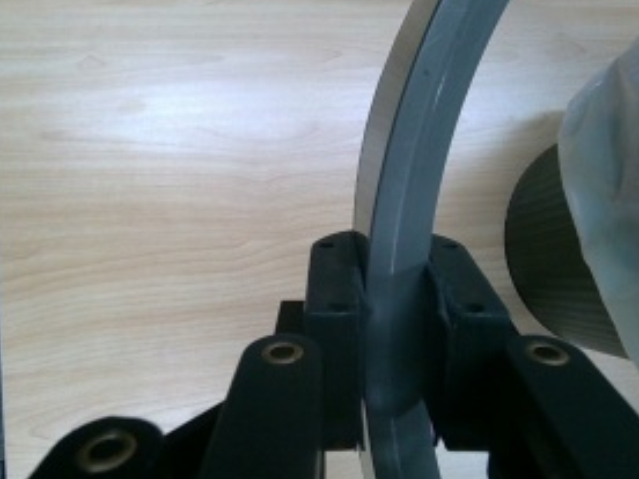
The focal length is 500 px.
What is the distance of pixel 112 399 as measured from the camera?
1.260 feet

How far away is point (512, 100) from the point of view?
1.462 feet

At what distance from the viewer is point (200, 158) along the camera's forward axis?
408 mm

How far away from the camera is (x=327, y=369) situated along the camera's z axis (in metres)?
0.08

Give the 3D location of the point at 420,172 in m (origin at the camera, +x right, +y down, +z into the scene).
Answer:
(0.018, -0.012, 0.088)

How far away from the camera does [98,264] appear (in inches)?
15.43

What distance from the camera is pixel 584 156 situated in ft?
0.93

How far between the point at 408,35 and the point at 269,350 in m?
0.06

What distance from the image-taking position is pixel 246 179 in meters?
0.41

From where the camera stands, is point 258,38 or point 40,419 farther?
point 258,38

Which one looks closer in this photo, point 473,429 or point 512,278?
point 473,429

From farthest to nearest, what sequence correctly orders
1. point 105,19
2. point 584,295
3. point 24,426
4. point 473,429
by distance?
point 105,19
point 24,426
point 584,295
point 473,429

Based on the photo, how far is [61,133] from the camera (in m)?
0.40

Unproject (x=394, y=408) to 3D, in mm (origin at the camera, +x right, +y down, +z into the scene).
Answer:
(14, 31, 90)

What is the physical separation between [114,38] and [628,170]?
0.38 meters

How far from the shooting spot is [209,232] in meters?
0.40

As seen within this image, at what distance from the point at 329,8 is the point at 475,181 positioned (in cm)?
19.5

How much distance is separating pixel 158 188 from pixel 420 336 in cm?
34.8

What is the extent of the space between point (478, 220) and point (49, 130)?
35.5 cm

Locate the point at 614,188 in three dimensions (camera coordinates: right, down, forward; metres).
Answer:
(0.159, -0.027, 0.265)

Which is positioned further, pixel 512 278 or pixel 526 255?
pixel 512 278

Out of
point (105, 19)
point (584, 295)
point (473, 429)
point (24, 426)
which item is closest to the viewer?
point (473, 429)

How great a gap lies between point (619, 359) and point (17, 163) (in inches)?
20.71
